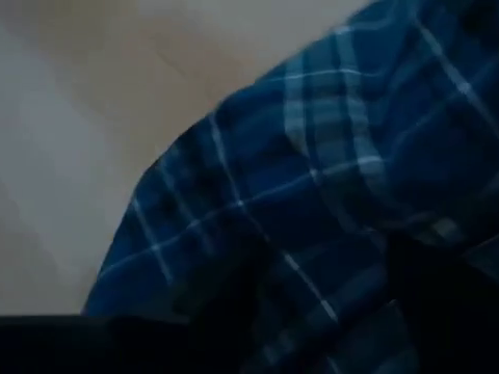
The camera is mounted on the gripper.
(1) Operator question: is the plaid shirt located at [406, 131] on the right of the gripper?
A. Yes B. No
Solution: A
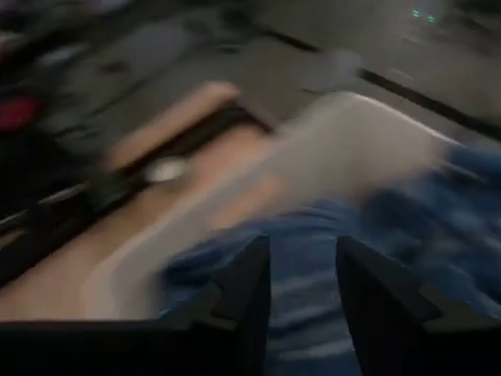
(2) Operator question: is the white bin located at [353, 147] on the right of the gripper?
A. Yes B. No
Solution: A
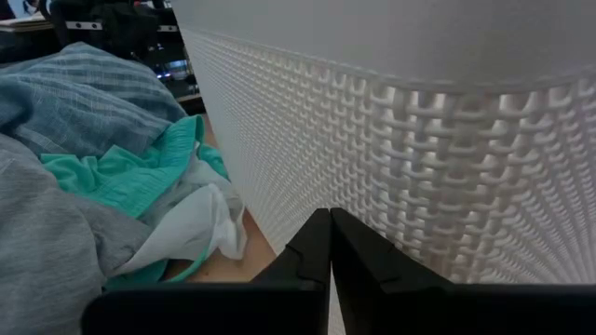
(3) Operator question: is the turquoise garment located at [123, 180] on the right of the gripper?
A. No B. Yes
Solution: A
